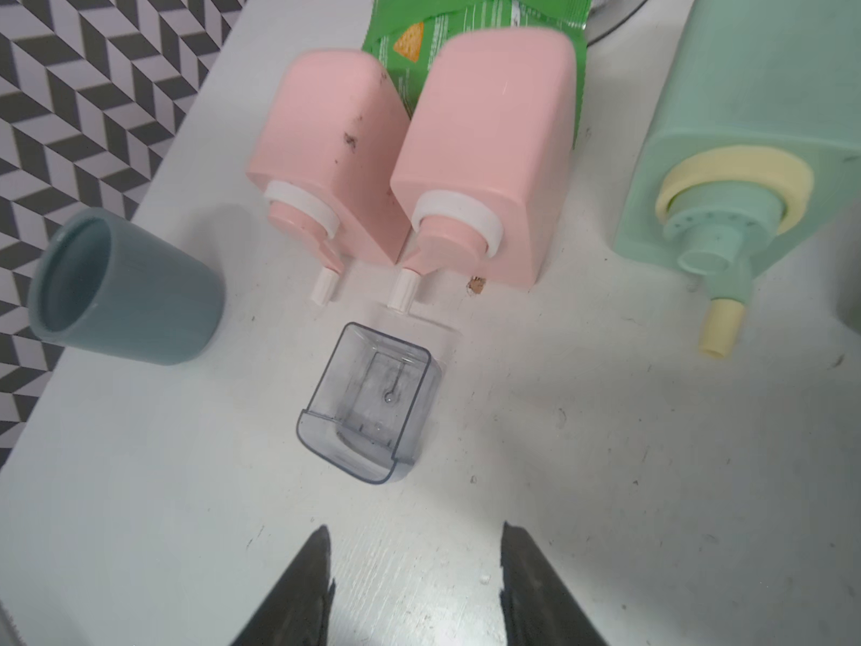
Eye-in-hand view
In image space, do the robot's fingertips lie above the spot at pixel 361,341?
No.

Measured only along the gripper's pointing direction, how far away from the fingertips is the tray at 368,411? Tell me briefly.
Estimated 9.5 cm.

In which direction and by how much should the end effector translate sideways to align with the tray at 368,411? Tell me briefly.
For the tray at 368,411: 1.4 cm to the left.

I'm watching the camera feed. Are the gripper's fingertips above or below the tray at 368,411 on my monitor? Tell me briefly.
The gripper's fingertips appear below the tray at 368,411 in the image.

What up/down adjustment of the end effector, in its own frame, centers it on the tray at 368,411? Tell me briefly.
You'd move 3.6 cm down.

